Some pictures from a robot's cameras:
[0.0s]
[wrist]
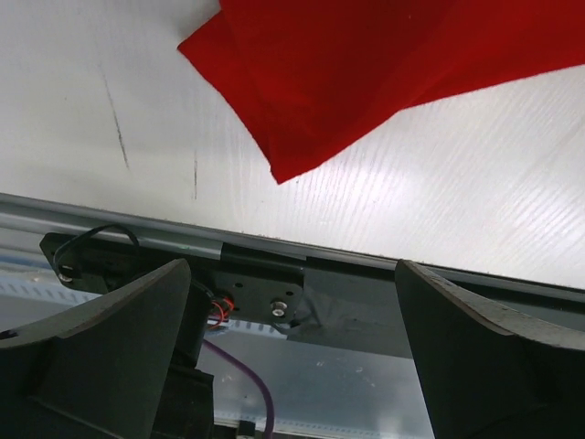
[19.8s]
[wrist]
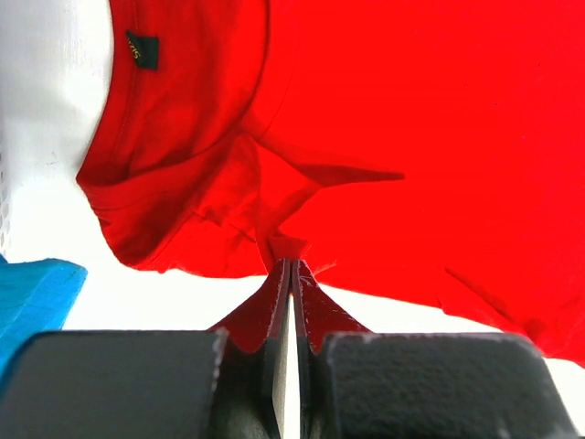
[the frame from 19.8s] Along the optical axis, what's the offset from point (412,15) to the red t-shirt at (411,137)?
It's 3.4 cm deeper.
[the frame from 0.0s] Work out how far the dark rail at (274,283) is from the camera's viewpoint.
28.5 cm or so.
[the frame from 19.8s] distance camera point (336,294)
The camera is 29.7 cm from point (336,294).
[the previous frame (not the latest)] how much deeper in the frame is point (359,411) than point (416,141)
I'd say 35.6 cm.
